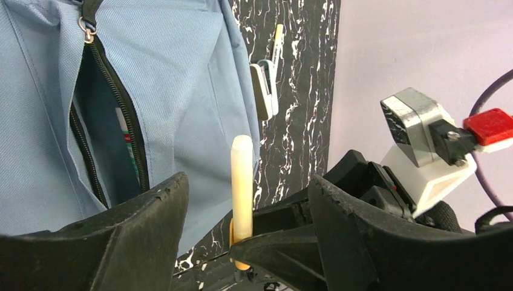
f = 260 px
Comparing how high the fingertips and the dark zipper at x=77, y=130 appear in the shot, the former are lower.
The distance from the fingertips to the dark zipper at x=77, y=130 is 13.2 cm.
